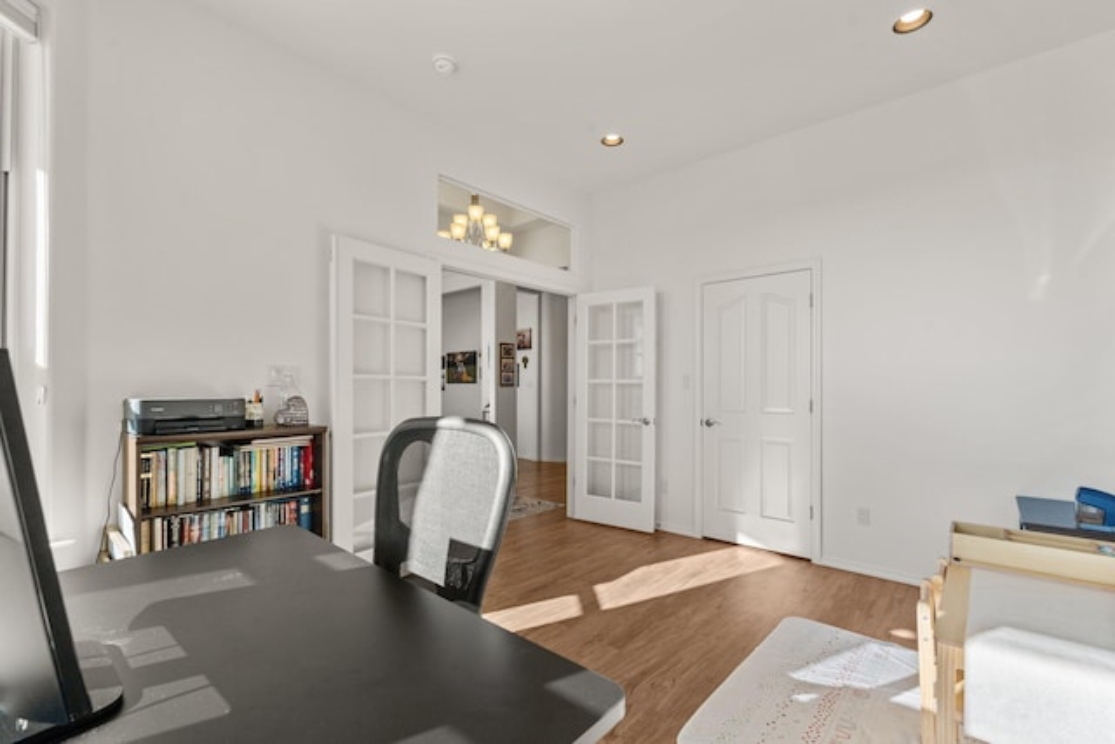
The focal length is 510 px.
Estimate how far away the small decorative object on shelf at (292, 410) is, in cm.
260.4
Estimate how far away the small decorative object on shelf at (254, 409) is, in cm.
247.9
